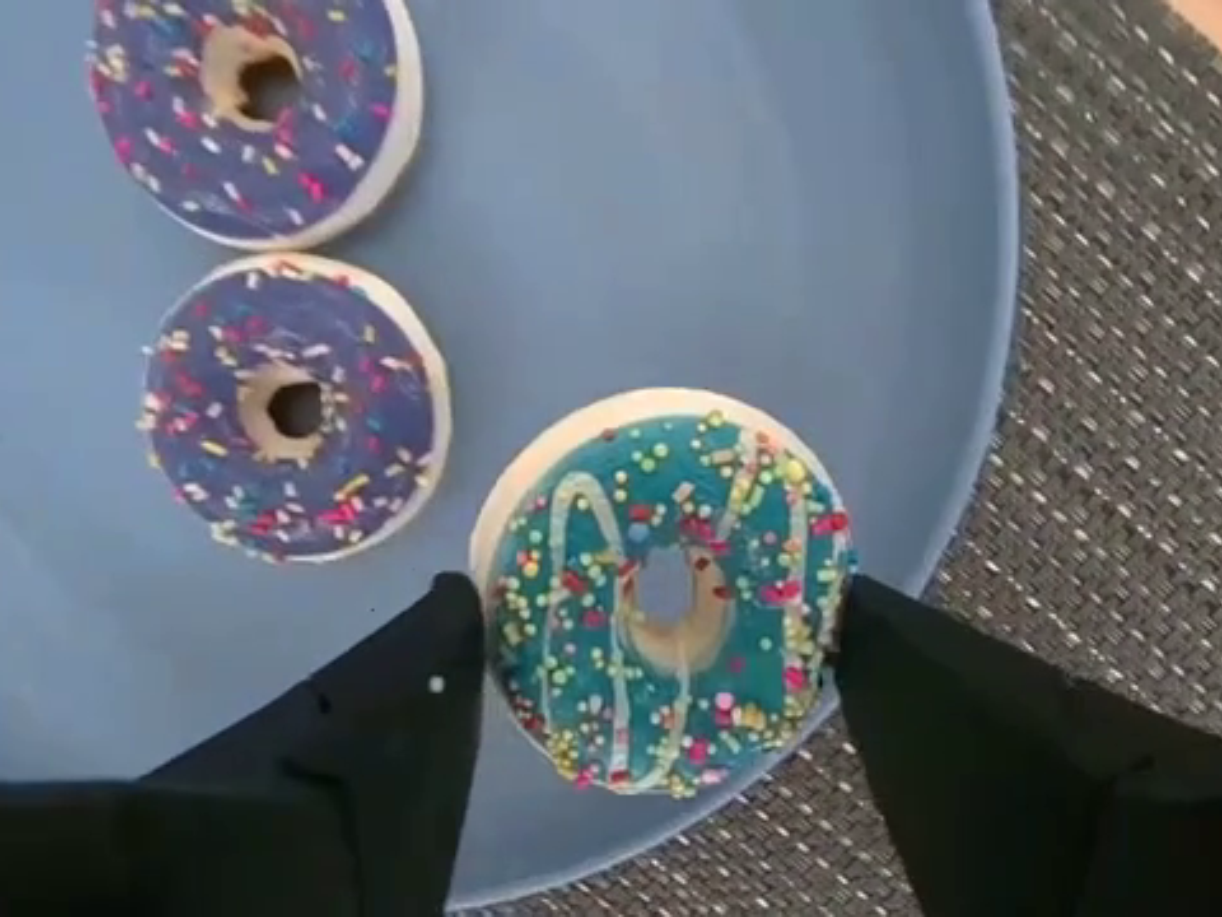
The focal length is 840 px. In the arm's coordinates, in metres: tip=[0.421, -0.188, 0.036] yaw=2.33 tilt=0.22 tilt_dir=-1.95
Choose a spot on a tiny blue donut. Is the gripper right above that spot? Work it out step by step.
Tiny blue donut: pixel (258, 92)
Where the gripper would land: (658, 609)
Offset right in the image ≈ -0.063 m
Offset up in the image ≈ 0.073 m
Image right, in the arm's axes = (cos(yaw), sin(yaw)) = (cos(2.33), sin(2.33)) = (-0.688, 0.725)
Image up, in the arm's axes = (-sin(yaw), cos(yaw)) = (-0.725, -0.688)
Move = offset right × image right + offset up × image up = -0.063 × (-0.688, 0.725) + 0.073 × (-0.725, -0.688) = (-0.010, -0.096) m
Target = tip + move = (0.421, -0.188) + (-0.010, -0.096) = (0.411, -0.284) m
Length of the move = √((-0.010)² + (-0.096)²) = 0.097 m
Lined up (within 0.02 m)? 0.097 ≥ 0.02, so no
